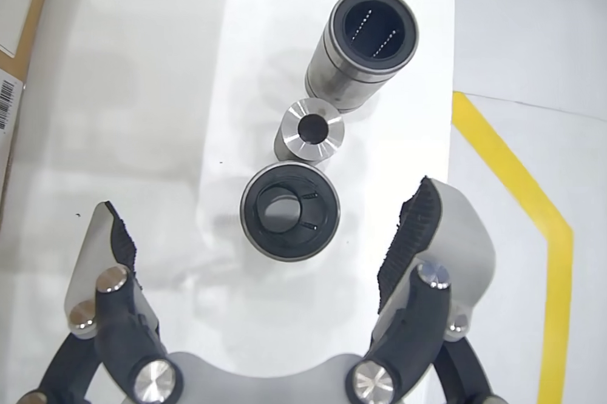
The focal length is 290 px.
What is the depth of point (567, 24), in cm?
93.9
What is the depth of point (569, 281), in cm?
83.5
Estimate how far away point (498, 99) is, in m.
0.888
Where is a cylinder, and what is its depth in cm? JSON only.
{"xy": [369, 39], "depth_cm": 18.9}
